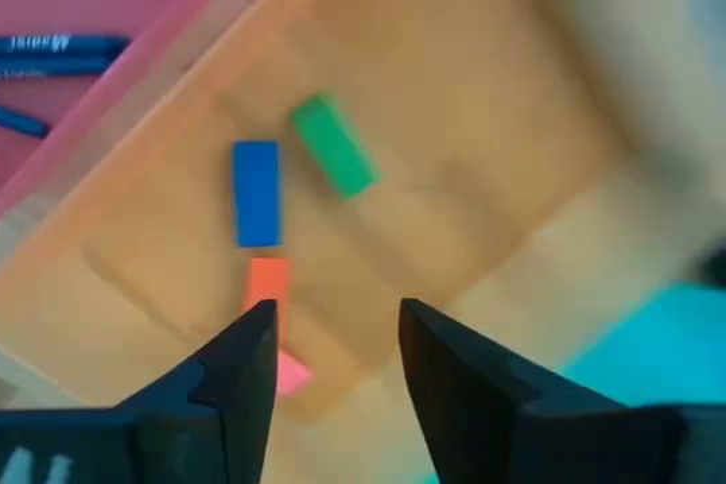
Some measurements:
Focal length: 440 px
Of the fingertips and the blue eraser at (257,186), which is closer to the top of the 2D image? The blue eraser at (257,186).
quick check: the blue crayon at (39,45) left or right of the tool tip left
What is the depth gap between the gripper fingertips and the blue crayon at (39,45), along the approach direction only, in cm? 9.2
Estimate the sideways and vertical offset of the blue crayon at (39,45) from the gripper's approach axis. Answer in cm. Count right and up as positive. (-11.6, 6.9)
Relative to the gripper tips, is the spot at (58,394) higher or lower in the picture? Lower.
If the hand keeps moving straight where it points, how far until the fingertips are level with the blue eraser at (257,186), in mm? 97
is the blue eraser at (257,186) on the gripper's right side Nope.
